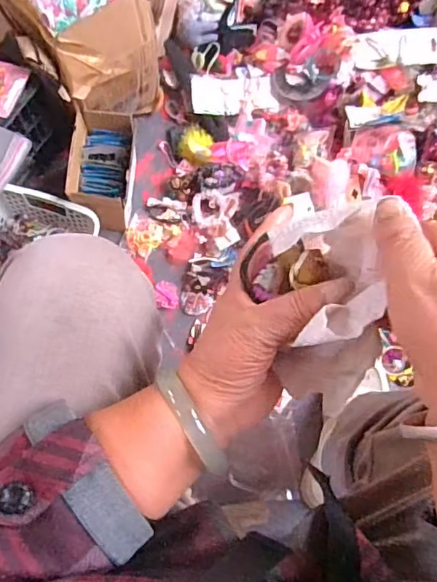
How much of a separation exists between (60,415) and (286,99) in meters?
0.768

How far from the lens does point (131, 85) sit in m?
0.800

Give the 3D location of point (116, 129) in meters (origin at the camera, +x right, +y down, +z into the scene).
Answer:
(-0.163, -0.255, 0.809)

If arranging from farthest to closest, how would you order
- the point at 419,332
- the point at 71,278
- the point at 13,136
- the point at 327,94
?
the point at 327,94, the point at 13,136, the point at 71,278, the point at 419,332

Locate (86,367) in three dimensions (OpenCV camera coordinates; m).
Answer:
(-0.089, 0.052, 0.331)

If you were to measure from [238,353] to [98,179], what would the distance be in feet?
1.889

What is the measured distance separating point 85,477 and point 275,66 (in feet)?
2.678

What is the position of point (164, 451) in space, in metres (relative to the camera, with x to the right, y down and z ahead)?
(-0.032, 0.094, 0.289)

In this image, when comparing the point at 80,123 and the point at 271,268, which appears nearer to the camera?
the point at 271,268

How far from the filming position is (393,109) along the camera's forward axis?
904 millimetres

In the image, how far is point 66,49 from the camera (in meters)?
0.653

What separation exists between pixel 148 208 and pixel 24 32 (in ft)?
1.037

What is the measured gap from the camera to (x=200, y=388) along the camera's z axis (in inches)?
11.64

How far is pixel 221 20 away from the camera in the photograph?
0.904m

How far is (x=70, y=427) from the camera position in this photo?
0.915 ft

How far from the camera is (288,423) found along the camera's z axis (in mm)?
790

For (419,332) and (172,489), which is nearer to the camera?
(419,332)

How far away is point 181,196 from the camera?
866mm

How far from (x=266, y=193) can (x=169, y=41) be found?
13.15 inches

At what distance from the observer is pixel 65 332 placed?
0.327 metres

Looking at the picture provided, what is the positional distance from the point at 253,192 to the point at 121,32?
306mm

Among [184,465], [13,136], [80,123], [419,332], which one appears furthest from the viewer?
[80,123]
